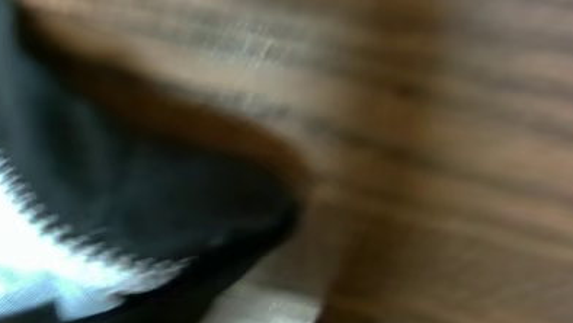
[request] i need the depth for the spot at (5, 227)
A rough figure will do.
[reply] about 9 cm
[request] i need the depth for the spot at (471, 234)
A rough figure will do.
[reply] about 8 cm
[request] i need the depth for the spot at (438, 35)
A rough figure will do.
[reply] about 7 cm
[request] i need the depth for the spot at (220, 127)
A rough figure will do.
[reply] about 8 cm
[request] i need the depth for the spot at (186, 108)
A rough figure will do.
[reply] about 8 cm
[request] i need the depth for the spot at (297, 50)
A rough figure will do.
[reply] about 8 cm
